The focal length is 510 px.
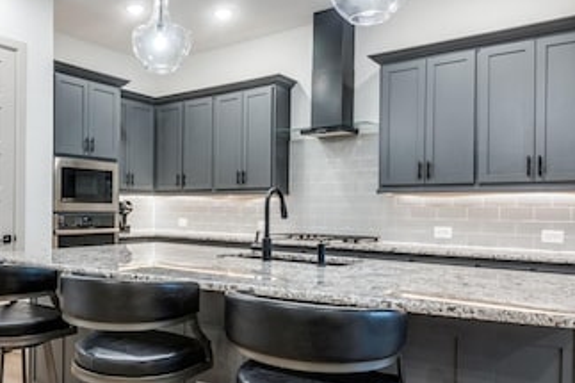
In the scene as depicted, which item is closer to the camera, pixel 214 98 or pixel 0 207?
pixel 0 207

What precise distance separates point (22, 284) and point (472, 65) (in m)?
3.51

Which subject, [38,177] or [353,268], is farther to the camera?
[38,177]

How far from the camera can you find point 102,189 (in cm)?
477

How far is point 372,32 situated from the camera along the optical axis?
4.98 meters

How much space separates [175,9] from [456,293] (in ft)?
13.1

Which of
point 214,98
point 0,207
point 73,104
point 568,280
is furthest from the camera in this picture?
point 214,98

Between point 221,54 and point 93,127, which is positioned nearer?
point 93,127

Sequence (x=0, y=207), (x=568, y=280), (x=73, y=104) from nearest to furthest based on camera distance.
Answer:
1. (x=568, y=280)
2. (x=0, y=207)
3. (x=73, y=104)

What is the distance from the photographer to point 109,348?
1722 mm

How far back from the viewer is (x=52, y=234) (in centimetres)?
416

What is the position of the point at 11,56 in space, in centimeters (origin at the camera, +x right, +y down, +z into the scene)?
(-220, -109, 380)

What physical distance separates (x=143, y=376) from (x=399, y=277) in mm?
1034

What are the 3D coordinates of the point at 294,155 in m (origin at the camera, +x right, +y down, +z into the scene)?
(0.03, -0.35, 5.33)

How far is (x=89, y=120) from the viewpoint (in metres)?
4.73

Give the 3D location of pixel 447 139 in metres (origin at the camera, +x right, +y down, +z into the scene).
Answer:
(1.16, -0.38, 4.25)

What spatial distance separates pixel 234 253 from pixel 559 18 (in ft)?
9.30

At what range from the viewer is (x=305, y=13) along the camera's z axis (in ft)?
16.7

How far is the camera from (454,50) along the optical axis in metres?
4.26

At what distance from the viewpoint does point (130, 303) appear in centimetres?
164

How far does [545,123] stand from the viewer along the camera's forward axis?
3.96 meters

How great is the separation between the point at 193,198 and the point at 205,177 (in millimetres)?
646

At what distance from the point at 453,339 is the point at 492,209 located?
281 centimetres
